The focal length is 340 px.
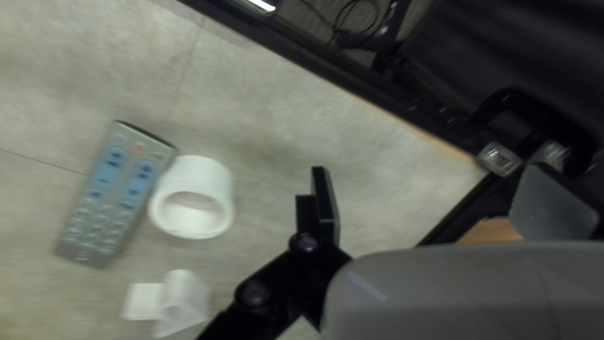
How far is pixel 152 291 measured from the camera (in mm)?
369

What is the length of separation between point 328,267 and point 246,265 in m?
0.30

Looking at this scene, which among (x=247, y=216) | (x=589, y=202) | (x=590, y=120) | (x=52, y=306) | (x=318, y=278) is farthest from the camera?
(x=590, y=120)

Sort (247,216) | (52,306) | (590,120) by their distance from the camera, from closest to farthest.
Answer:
(247,216) → (52,306) → (590,120)

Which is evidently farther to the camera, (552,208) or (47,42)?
(47,42)

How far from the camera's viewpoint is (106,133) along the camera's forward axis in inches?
9.71

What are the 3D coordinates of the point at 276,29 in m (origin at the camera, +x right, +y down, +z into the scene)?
(-0.016, -0.100, 0.238)

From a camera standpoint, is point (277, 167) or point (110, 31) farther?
point (277, 167)

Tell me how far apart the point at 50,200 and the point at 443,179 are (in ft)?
1.19

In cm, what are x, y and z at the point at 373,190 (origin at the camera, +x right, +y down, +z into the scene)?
(7.3, 1.9, 33.4)

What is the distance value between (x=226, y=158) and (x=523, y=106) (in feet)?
1.13

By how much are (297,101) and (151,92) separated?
0.360ft

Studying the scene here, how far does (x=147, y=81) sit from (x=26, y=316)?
0.34 meters

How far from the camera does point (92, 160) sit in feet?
0.91

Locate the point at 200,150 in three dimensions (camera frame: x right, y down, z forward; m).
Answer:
(-0.083, -0.018, 0.285)

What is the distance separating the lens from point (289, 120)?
278 mm

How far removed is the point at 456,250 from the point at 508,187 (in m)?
0.28

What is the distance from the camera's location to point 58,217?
309mm

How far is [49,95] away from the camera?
0.24 meters

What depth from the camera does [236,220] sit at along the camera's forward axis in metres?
0.34

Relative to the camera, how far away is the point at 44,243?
325 mm

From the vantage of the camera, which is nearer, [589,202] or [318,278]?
[318,278]

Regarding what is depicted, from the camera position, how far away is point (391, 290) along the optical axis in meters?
0.07
